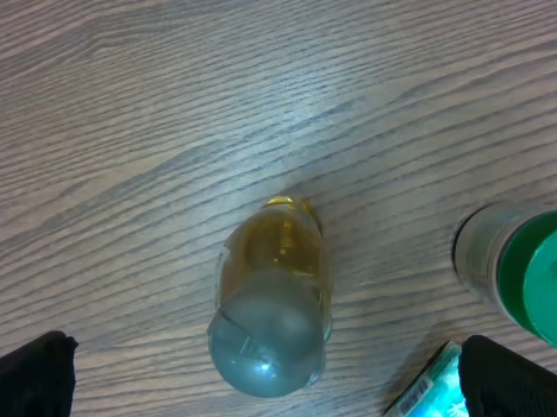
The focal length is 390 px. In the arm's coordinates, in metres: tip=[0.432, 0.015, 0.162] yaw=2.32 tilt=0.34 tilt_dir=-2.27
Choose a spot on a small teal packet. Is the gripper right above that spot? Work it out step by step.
Small teal packet: pixel (430, 405)
Going straight down, the gripper lands at: (274, 353)
Offset right in the image ≈ 0.090 m
Offset up in the image ≈ -0.099 m
Image right, in the arm's axes = (cos(yaw), sin(yaw)) = (cos(2.32), sin(2.32)) = (-0.681, 0.732)
Image up, in the arm's axes = (-sin(yaw), cos(yaw)) = (-0.732, -0.681)
Move = offset right × image right + offset up × image up = 0.090 × (-0.681, 0.732) + (-0.099) × (-0.732, -0.681) = (0.011, 0.133) m
Goal = tip + move = (0.432, 0.015) + (0.011, 0.133) = (0.443, 0.148) m
Distance to move = √(0.011² + 0.133²) = 0.133 m
Lined up (within 0.02 m)? 0.133 ≥ 0.02, so no
